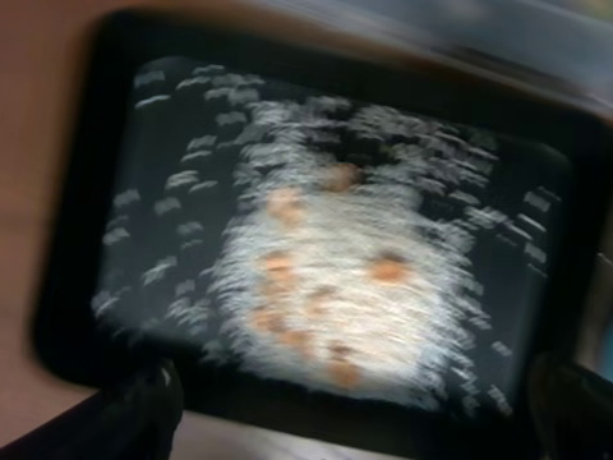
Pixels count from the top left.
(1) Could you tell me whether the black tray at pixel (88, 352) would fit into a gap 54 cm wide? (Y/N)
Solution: Y.
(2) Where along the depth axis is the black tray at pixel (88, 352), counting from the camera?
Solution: About 22.9 cm.
